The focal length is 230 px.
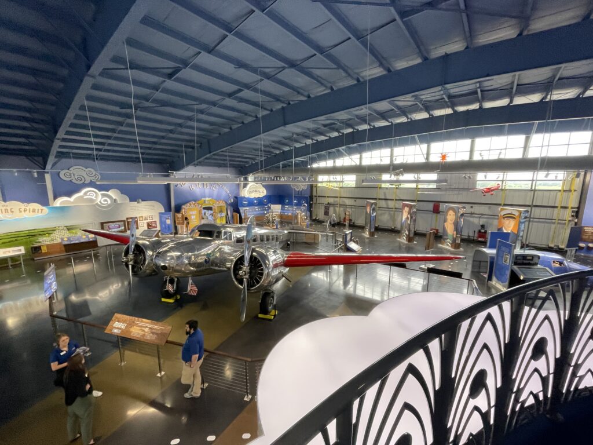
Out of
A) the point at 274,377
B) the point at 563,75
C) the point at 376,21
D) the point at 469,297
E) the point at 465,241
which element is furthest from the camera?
the point at 465,241

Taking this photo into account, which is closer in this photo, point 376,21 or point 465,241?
point 376,21

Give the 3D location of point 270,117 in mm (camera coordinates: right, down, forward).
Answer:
(-1350, -5357, 11922)

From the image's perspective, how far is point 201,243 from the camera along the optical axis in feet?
29.5

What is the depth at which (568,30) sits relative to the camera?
5.33m

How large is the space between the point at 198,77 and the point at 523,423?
36.3ft

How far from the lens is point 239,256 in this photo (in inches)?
295

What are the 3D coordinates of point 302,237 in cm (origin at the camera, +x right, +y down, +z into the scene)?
(48, 130, 2044)

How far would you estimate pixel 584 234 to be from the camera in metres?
15.5

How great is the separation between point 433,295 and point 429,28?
6684 millimetres

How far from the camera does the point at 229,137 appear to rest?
562 inches

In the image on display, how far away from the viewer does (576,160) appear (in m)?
11.0

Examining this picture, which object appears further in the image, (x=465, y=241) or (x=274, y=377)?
(x=465, y=241)

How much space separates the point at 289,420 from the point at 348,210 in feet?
88.3

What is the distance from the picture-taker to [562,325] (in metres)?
2.42

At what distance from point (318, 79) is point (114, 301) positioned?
11.8 m

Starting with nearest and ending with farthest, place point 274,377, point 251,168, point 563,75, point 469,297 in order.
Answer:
point 274,377 → point 469,297 → point 563,75 → point 251,168

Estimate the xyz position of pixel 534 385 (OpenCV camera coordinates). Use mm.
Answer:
(2541, 1742, 2486)

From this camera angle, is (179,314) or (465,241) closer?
(179,314)

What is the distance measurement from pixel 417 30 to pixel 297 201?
24022mm

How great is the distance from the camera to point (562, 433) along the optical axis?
2314 mm

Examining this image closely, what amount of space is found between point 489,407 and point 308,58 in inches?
348

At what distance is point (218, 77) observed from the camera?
329 inches
